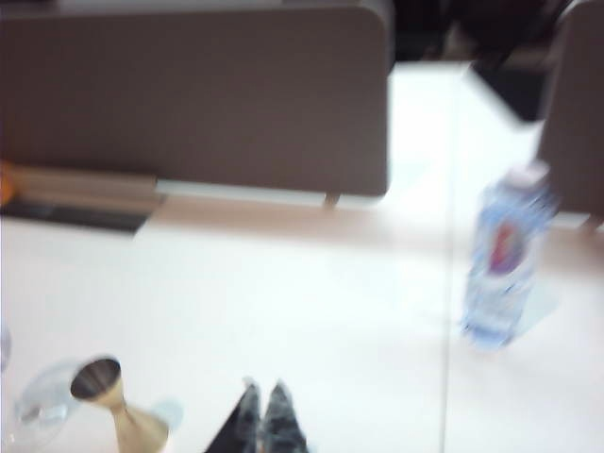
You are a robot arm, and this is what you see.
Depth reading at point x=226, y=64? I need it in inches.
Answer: 24
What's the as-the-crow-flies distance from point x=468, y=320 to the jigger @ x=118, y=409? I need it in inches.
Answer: 15
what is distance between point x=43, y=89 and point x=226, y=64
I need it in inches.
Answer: 14
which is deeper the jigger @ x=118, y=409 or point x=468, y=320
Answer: point x=468, y=320
